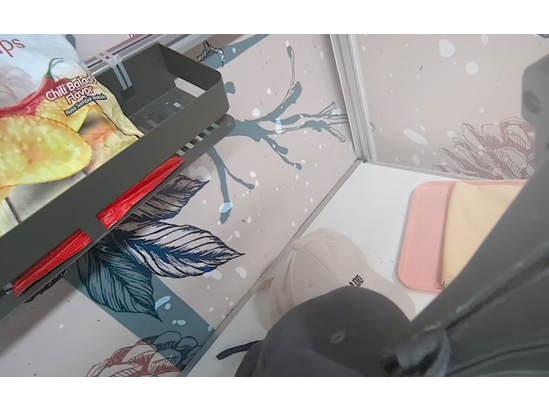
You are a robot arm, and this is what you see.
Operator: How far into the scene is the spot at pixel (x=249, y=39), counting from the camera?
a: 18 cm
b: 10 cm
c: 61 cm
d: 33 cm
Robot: c
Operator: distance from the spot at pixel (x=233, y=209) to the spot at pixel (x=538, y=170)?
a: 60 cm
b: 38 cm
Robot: a
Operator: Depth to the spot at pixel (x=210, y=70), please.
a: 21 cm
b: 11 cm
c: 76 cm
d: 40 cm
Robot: d
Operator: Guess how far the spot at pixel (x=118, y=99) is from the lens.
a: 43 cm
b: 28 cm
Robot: a
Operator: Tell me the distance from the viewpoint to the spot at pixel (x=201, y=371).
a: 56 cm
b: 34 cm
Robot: a
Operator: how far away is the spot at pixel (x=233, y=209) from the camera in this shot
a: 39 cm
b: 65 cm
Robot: b
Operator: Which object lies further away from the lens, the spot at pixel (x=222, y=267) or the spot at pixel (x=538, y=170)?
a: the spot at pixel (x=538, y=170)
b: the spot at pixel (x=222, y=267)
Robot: b
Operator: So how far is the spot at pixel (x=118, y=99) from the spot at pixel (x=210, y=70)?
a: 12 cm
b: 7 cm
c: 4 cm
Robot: a
